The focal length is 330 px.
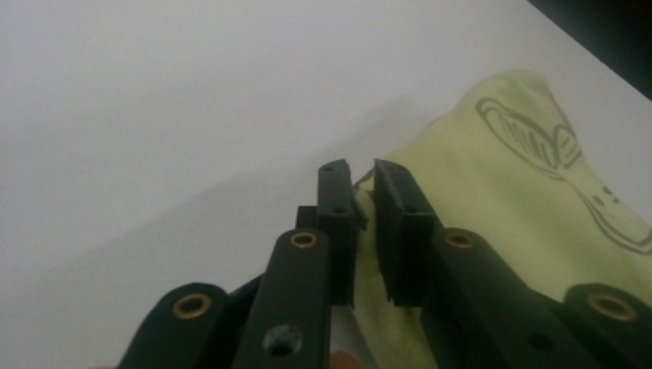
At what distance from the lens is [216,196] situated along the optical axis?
0.127m

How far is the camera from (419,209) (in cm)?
8.1

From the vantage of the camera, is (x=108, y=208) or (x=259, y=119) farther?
(x=259, y=119)

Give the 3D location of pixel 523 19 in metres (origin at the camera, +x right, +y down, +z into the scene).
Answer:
(0.179, -0.151, 0.301)

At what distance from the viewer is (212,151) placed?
136 millimetres

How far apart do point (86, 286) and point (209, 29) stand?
0.434ft

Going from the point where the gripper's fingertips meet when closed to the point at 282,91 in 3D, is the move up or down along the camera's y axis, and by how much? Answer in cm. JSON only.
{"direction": "up", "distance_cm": 4.8}

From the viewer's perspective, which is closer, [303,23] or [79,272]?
[79,272]

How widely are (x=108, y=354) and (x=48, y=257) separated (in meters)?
0.036

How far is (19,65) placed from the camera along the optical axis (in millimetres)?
130

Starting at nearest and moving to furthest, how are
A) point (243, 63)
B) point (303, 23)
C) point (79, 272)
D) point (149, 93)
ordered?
point (79, 272), point (149, 93), point (243, 63), point (303, 23)

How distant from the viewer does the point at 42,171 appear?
113 mm

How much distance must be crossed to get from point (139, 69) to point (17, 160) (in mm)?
58

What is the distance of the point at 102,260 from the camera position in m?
0.105

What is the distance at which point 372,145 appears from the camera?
0.165m

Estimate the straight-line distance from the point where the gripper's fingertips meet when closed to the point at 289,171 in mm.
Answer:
40

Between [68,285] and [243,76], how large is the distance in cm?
11.0

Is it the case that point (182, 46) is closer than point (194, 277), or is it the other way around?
point (194, 277)

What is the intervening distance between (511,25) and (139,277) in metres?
0.331

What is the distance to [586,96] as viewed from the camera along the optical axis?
10.46 inches

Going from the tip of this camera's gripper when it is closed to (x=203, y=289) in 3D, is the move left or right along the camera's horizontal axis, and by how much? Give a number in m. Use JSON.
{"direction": "left", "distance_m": 0.033}

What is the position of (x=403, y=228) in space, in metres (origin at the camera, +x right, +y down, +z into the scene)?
(0.018, 0.010, 0.079)

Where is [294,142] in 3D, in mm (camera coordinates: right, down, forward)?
(-14, -19, 151)

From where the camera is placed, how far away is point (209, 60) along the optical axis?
0.527 ft

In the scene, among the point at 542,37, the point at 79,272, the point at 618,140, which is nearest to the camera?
the point at 79,272

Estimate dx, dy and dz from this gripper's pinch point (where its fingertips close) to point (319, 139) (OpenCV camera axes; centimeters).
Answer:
(-1.3, -2.3, 4.4)
